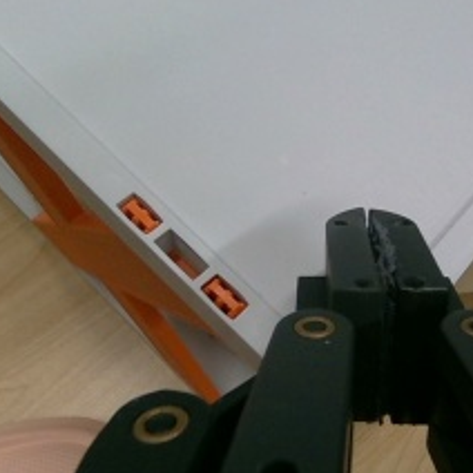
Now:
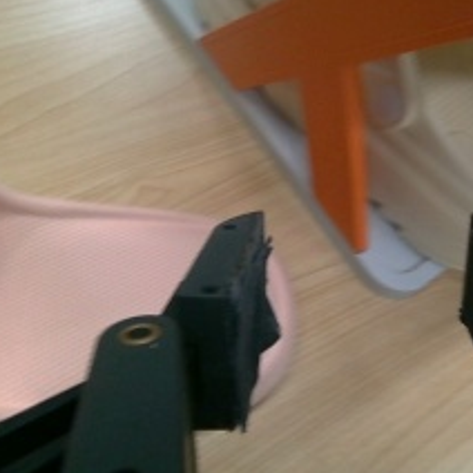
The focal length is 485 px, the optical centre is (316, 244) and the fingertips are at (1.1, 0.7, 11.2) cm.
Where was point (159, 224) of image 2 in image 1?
[8, 448]
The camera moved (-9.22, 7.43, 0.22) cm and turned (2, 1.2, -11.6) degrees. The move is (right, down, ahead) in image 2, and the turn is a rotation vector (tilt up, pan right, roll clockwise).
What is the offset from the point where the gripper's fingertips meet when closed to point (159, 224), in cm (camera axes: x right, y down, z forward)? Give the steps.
Same point in image 1: (8, 448)
Lens distortion: small
Without the rotation = (8, 448) rotated by (-2, -1.2, 11.6) degrees = (-48, 402)
Disparity in x = -48 − 159 = -207 px
Pixels from centre = -48 − 316 = -364 px
Depth = (focal length × move right − pixels from centre × move ahead) / disparity = (485 × (-9.22) − (-364) × 0.22) / (-207) = (-4471.7 − (-80.08)) / (-207) = -4391.62 / (-207) = 21.2 cm
Right of the camera = (x − centre x) × depth / focal length = (159 − 316) × 21.2 / 485 = -6.9 cm
Down from the camera = (y − centre y) × depth / focal length = (224 − 244) × 21.2 / 485 = -0.9 cm
From the fingertips = (right, down, depth) − fingertips = (-6.9, -0.9, 21.2) − (1.1, 0.7, 11.2) = (-8.0, -1.6, 10.0) cm
Would closing now pinch that exact spot? no
